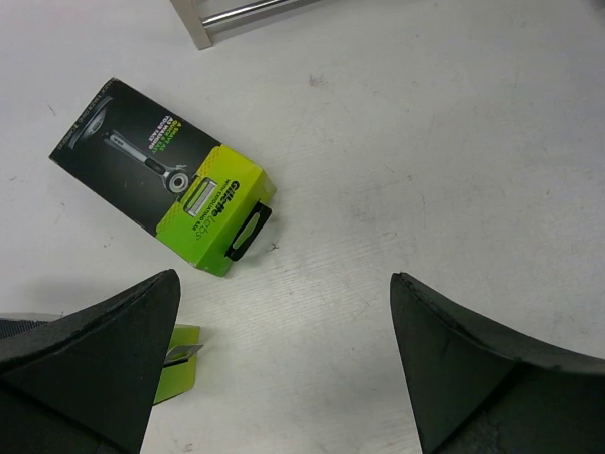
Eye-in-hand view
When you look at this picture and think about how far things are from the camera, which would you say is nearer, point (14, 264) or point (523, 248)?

point (523, 248)

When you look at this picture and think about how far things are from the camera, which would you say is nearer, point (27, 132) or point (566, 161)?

point (566, 161)

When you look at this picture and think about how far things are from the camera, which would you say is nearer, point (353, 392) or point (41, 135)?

point (353, 392)

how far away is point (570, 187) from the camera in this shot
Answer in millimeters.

approximately 335 mm

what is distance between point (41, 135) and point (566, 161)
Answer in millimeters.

approximately 523 mm

